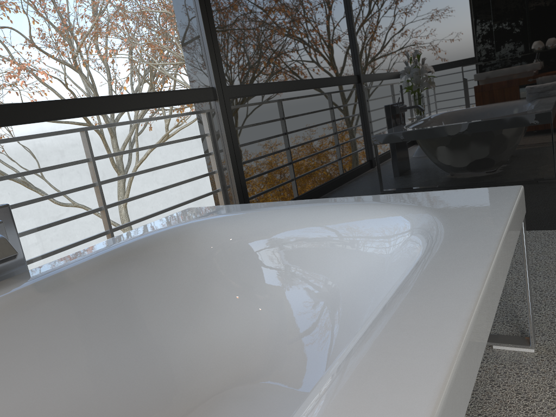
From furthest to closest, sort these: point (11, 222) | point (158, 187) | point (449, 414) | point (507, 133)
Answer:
point (158, 187) > point (507, 133) > point (11, 222) > point (449, 414)

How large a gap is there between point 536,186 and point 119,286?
208 centimetres

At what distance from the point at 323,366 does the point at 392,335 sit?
32.6 inches

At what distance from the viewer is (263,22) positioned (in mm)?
3013

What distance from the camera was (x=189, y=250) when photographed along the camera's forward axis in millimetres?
1721

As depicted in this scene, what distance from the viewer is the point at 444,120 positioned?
2.61m

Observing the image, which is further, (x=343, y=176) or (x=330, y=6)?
(x=343, y=176)

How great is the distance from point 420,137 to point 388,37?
0.58m

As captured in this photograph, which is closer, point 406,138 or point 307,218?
point 307,218

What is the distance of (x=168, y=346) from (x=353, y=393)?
110 centimetres

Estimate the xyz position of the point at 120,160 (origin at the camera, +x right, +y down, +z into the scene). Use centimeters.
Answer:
(-569, -156, 1735)

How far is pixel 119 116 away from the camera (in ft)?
57.0

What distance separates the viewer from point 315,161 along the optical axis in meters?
3.07

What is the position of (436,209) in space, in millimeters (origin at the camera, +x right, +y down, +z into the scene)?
(437, 15, 1326)

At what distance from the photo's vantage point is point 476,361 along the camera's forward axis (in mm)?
701

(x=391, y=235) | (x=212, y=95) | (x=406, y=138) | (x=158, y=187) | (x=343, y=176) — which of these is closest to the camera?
(x=391, y=235)

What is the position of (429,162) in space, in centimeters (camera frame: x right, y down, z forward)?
(85, -23, 271)

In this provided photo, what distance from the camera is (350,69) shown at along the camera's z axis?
280 centimetres

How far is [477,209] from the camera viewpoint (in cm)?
125

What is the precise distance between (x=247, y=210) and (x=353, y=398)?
128 cm

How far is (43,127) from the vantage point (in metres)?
3.65

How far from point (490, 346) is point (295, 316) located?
2.06 feet
